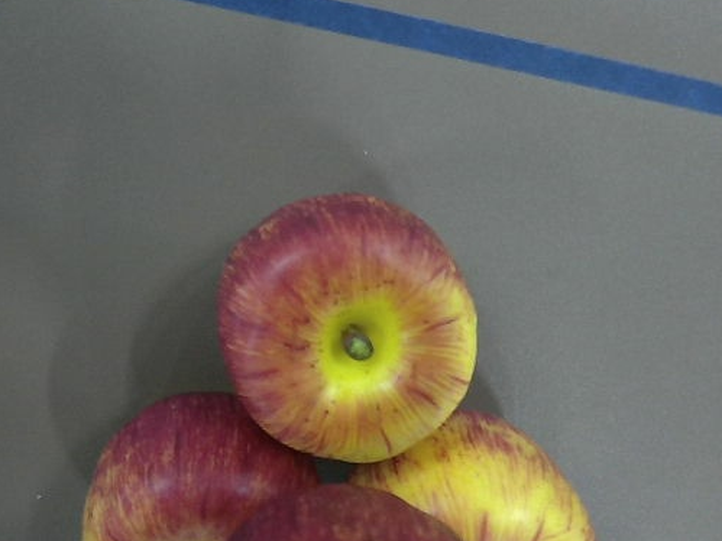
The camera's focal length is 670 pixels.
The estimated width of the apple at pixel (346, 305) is 6.4 centimeters.
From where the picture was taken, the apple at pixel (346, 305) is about 16.3 centimeters away.
